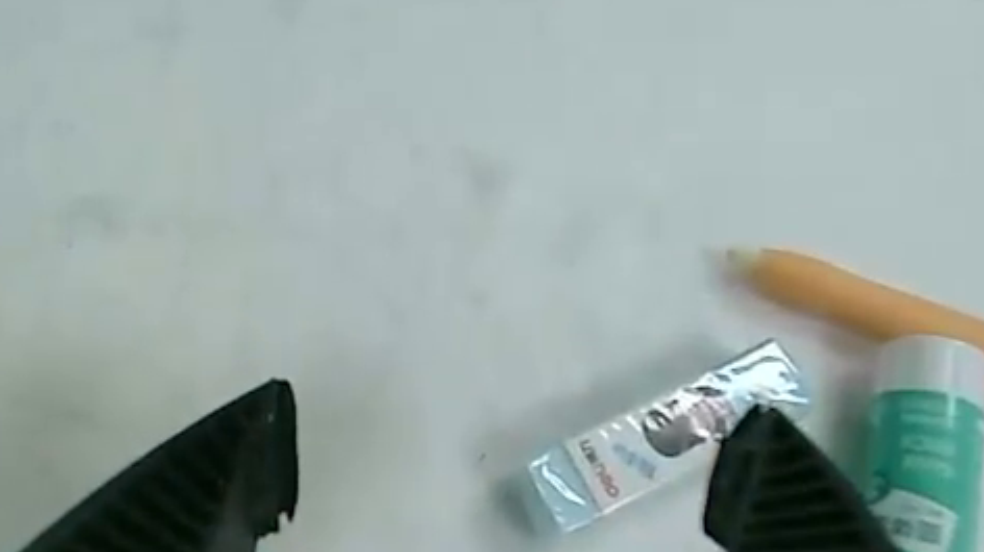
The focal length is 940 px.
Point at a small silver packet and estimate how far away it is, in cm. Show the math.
Location: (649, 446)
Opposite edges: (531, 504), (798, 371)
Apparent span = √((798 - 531)² + (504 - 371)²) = 298 px
Physical span ≈ 6.5 cm
Distance = focal length × physical span / apparent span = 940 × 6.5 / 298 = 20.5 cm
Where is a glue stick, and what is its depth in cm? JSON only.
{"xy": [930, 380], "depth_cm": 19.1}
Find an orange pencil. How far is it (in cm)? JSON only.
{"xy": [805, 284], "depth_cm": 21.0}
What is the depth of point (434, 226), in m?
0.217
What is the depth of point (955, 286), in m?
0.217
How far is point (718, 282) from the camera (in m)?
0.215
